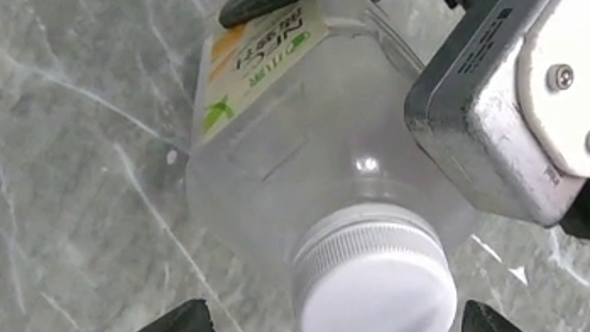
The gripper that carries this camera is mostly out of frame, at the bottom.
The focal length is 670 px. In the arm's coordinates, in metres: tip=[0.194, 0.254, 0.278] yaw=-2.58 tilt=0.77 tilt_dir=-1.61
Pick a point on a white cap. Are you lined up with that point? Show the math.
White cap: at (372, 282)
Spot straight below the gripper: (327, 312)
Error right in the picture: about 0.009 m
Error up in the picture: about 0.007 m
Picture right, in the arm's axes = (cos(yaw), sin(yaw)) = (cos(-2.58), sin(-2.58)) = (-0.846, -0.533)
Picture up, in the arm's axes = (-sin(yaw), cos(yaw)) = (0.533, -0.846)
Move = error right * picture right + error up * picture up = 0.009 * (-0.846, -0.533) + 0.007 * (0.533, -0.846) = (-0.004, -0.011) m
Target = tip + move = (0.194, 0.254) + (-0.004, -0.011) = (0.190, 0.243) m
Length of the move = sqrt((-0.004)^2 + (-0.011)^2) = 0.012 m
Lined up (within 0.02 m)? 0.012 < 0.02, so yes
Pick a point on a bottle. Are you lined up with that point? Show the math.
Bottle: at (308, 171)
Spot straight below the gripper: (327, 312)
Error right in the picture: about 0.010 m (measured parallel to the ground, though from here the point appears left of the landing spot)
Error up in the picture: about 0.027 m
Picture right, in the arm's axes = (cos(yaw), sin(yaw)) = (cos(-2.58), sin(-2.58)) = (-0.846, -0.533)
Picture up, in the arm's axes = (-sin(yaw), cos(yaw)) = (0.533, -0.846)
Move = error right * picture right + error up * picture up = 0.010 * (-0.846, -0.533) + 0.027 * (0.533, -0.846) = (0.006, -0.028) m
Target = tip + move = (0.194, 0.254) + (0.006, -0.028) = (0.200, 0.226) m
Length of the move = sqrt(0.006^2 + (-0.028)^2) = 0.029 m
Lined up (within 0.02 m)? 0.029 >= 0.02, so no
